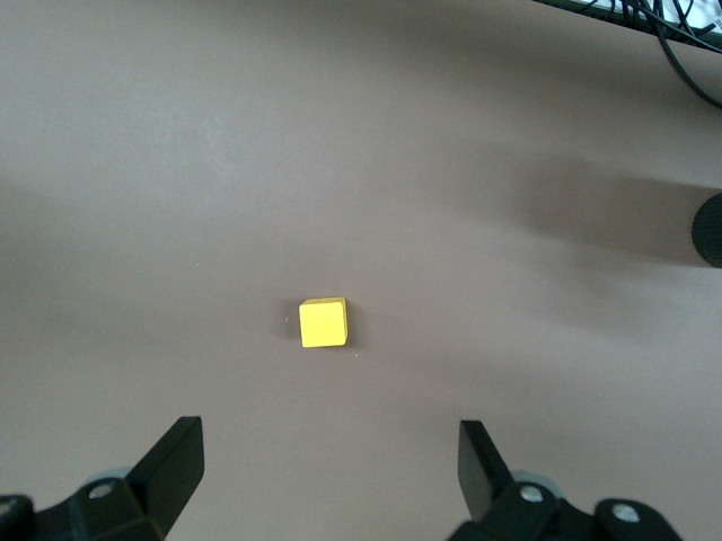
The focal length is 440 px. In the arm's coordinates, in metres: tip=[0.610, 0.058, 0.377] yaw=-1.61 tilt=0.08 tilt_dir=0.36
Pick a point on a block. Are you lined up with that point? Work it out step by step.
Block: at (324, 327)
Going straight down, the gripper lands at: (362, 306)
Offset right in the picture ≈ -0.041 m
Offset up in the picture ≈ -0.017 m
Picture right, in the arm's axes = (cos(yaw), sin(yaw)) = (cos(-1.61), sin(-1.61)) = (-0.039, -0.999)
Picture up, in the arm's axes = (-sin(yaw), cos(yaw)) = (0.999, -0.039)
Move = offset right × picture right + offset up × picture up = -0.041 × (-0.039, -0.999) + (-0.017) × (0.999, -0.039) = (-0.015, 0.042) m
New position = tip + move = (0.610, 0.058) + (-0.015, 0.042) = (0.595, 0.100) m
Distance to move = √((-0.015)² + 0.042²) = 0.045 m
Lined up (within 0.02 m)? 0.045 ≥ 0.02, so no
